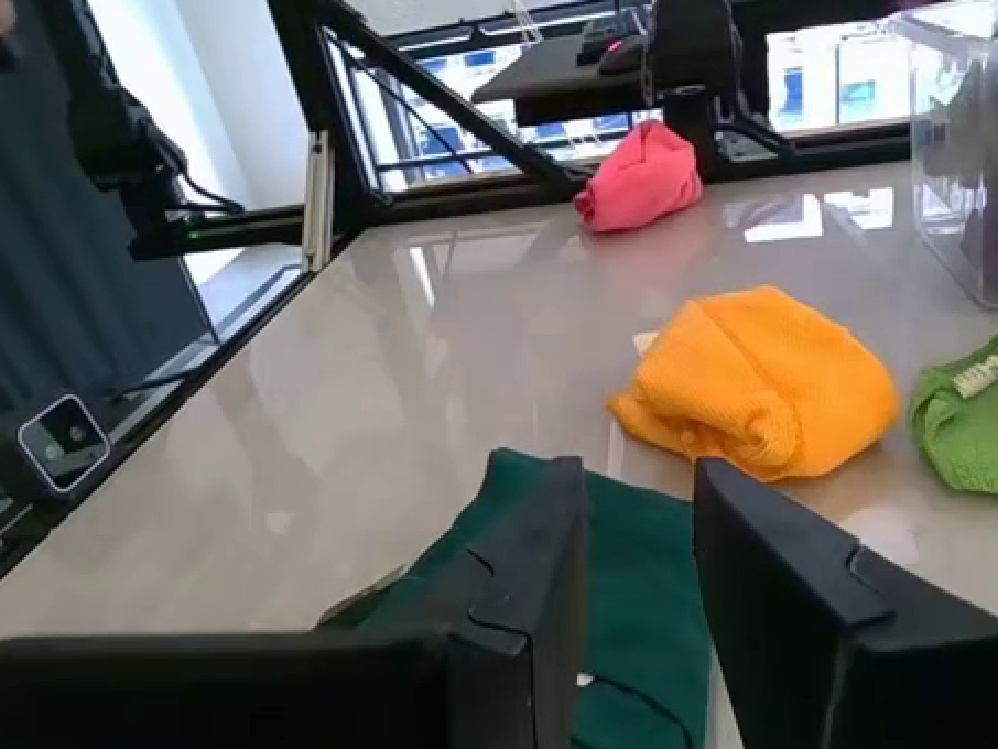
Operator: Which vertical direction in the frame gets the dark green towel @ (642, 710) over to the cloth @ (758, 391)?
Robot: up
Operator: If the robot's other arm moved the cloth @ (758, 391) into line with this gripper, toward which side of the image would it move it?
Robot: left
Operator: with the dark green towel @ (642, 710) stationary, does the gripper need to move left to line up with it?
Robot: no
